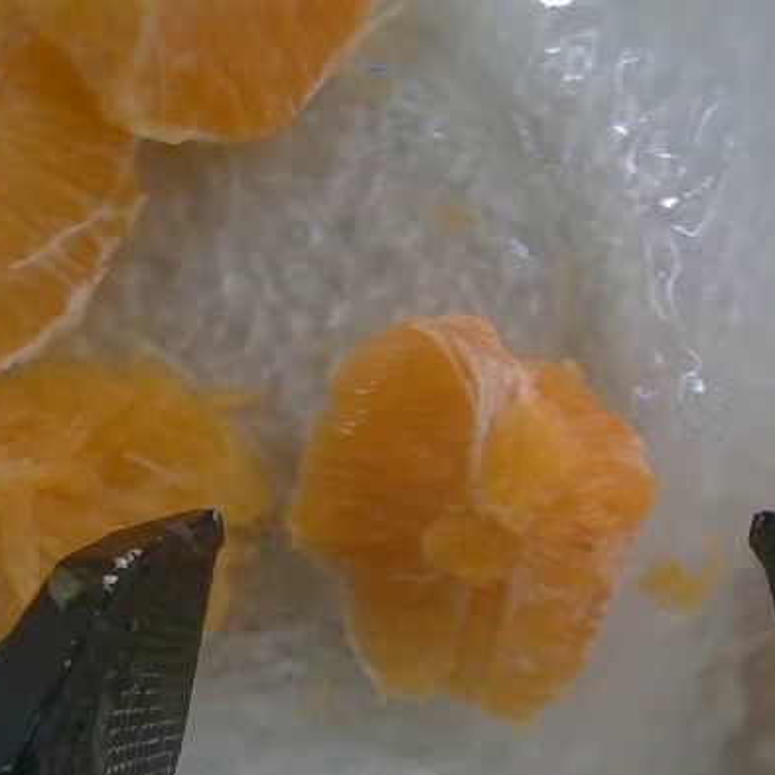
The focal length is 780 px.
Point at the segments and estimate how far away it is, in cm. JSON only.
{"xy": [470, 513], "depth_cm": 9.7}
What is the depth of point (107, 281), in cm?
11.1
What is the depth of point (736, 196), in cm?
14.2
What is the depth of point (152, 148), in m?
0.11
